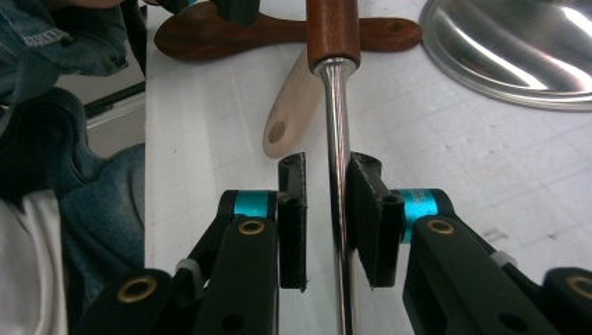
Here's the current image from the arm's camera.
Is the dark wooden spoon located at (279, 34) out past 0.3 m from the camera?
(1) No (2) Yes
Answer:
(1) No
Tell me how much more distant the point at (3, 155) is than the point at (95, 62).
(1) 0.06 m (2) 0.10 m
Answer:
(1) 0.06 m
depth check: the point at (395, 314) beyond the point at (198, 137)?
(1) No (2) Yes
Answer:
(1) No
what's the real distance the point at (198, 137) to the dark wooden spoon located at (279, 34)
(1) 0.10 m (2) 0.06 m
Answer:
(1) 0.10 m
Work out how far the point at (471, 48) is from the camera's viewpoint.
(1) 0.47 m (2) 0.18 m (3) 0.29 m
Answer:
(2) 0.18 m
